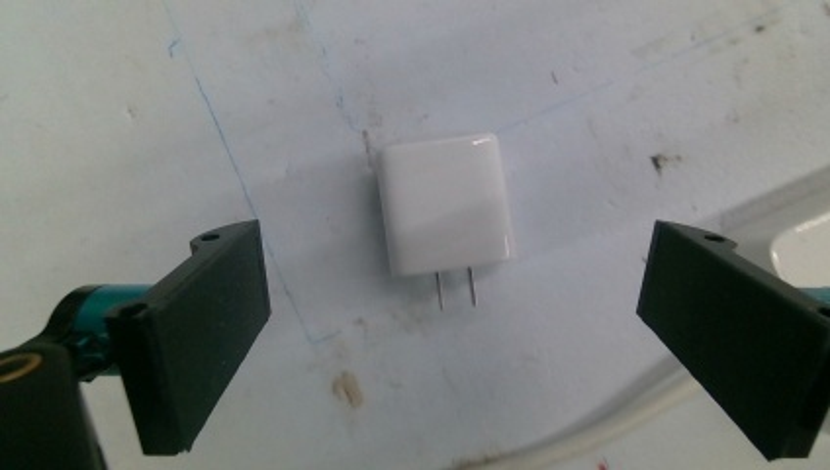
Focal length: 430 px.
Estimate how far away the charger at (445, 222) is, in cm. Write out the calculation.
Actual size ≈ 4.9 cm
Edges: (384, 231), (510, 214)
Apparent size = √((510 − 384)² + (231 − 214)²) = 127 px
Distance = focal length × actual size ÷ apparent size = 430 × 4.9 ÷ 127 = 16.6 cm
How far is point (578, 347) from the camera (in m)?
0.18
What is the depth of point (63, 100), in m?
0.18
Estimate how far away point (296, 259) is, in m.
0.18
